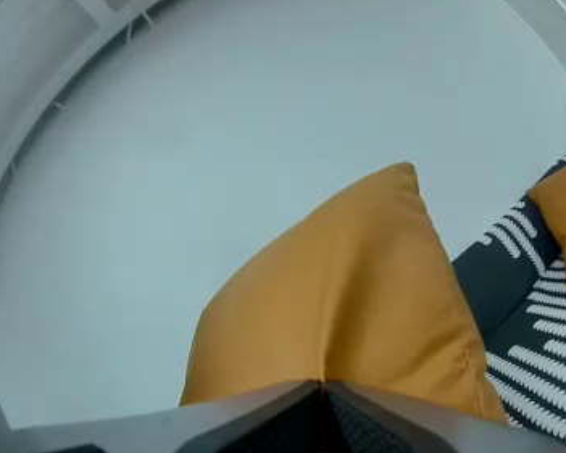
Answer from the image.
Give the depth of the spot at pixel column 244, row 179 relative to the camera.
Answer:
1.015 m
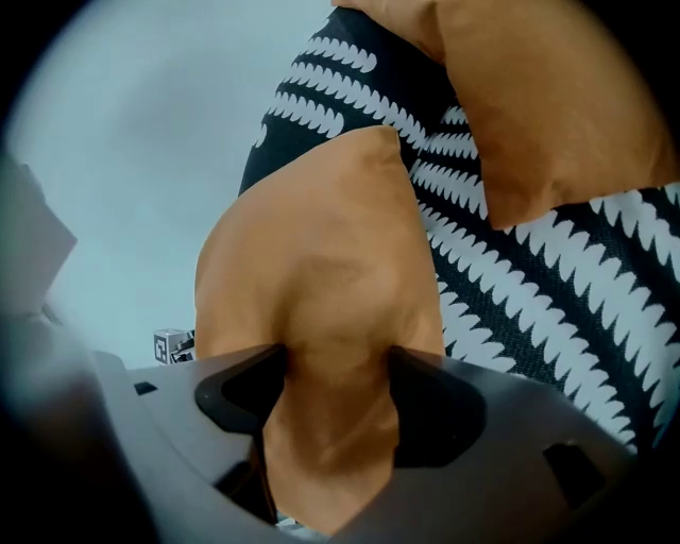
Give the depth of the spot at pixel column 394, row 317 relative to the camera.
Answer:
0.096 m
